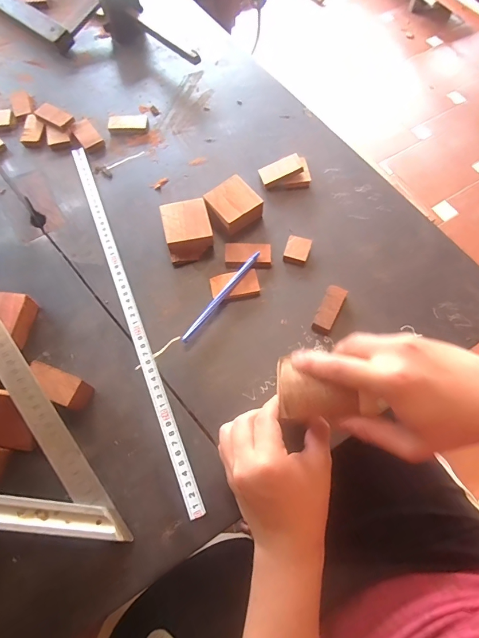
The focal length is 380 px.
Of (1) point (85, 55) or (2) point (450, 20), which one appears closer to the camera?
(1) point (85, 55)

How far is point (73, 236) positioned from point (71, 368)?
0.175 meters

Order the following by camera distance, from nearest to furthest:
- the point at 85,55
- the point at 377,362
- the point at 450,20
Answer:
the point at 377,362 < the point at 85,55 < the point at 450,20

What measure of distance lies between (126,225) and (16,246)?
137 millimetres

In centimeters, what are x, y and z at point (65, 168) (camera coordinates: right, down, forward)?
(-23.8, -20.7, 51.5)

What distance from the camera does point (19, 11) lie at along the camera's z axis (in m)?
0.631

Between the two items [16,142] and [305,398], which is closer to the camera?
[305,398]

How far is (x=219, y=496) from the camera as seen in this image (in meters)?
0.353

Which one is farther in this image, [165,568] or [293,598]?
[165,568]

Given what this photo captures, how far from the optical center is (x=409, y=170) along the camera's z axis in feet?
5.479

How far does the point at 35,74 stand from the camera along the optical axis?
23.73 inches

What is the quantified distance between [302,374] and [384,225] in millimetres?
265

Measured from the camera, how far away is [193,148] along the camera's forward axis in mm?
535

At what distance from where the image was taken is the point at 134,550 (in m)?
0.334

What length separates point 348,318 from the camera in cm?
42.3

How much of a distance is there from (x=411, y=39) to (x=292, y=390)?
2.558 meters

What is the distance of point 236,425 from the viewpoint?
13.25 inches

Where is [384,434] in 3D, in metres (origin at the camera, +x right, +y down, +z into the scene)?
(0.110, 0.088, 0.286)

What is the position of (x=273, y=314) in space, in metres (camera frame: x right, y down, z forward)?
(0.039, -0.006, 0.427)

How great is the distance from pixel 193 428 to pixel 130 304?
0.159m

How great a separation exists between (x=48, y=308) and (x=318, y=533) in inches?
14.24

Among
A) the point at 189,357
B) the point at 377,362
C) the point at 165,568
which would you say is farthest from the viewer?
the point at 189,357

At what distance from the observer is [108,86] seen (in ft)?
1.936
